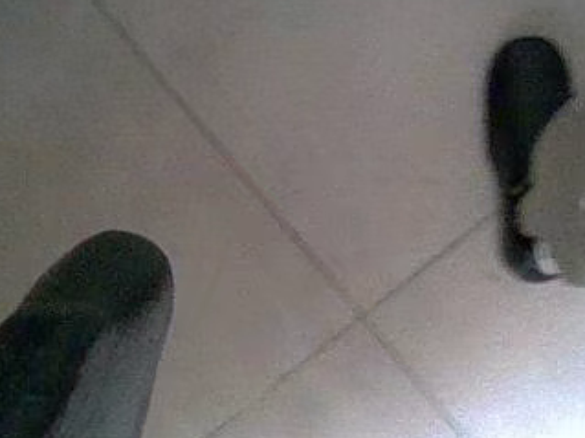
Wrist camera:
If you measured from the camera, would point x=74, y=405 or point x=584, y=350 be closer? Answer: Point x=74, y=405
Tell me the distance from the camera to the tiled floor at x=316, y=24. In centimeters, please. Answer: 59.6 centimeters
What's the depth to point x=66, y=371 in centimeters? Answer: 7.0 centimeters
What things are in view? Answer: A pale tiled floor with grout lines, a dark rounded shape at the lower left, and a black shoe-like shape partly covered by beige at the right.
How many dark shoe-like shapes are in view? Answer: There are two dark shoe-like shapes in view.
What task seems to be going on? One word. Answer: Walking
How far into the scene is point x=450, y=213, counting from the camera in centimeters? Answer: 59.9 centimeters
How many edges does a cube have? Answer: Twelve edges
